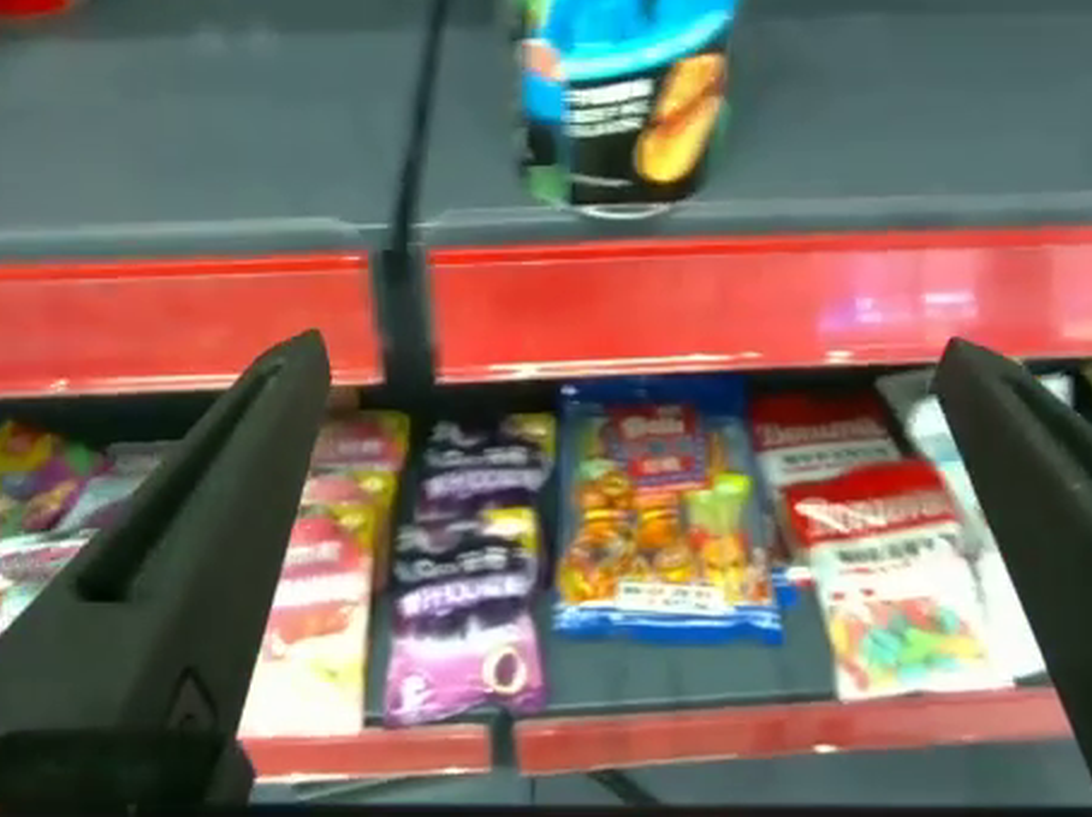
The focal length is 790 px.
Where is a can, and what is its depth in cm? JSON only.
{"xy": [624, 13], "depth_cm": 18.8}
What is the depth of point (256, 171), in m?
0.250
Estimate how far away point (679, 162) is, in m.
0.219
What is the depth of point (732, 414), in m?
0.660
